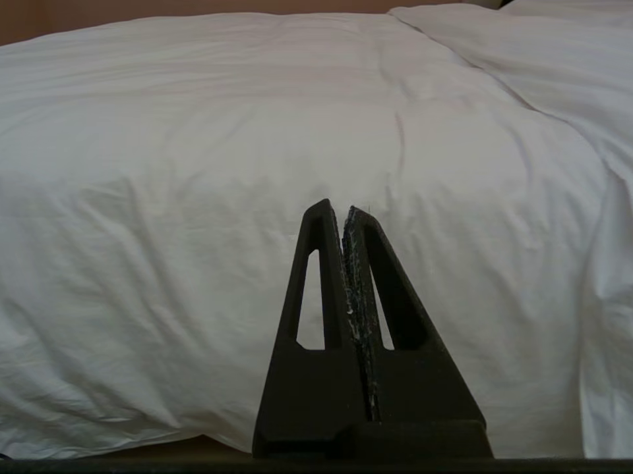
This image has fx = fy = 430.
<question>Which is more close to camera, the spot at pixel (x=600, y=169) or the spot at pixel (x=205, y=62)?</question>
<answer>the spot at pixel (x=600, y=169)</answer>
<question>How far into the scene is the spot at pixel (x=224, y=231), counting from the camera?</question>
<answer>about 50.0 cm</answer>
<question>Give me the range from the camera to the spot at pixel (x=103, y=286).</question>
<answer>about 50.9 cm</answer>
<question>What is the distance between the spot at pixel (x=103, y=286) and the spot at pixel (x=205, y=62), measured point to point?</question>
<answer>about 54.5 cm</answer>
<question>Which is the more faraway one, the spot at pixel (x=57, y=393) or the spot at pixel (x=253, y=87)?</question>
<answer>the spot at pixel (x=253, y=87)</answer>
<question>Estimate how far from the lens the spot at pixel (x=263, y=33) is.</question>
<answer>about 129.0 cm</answer>
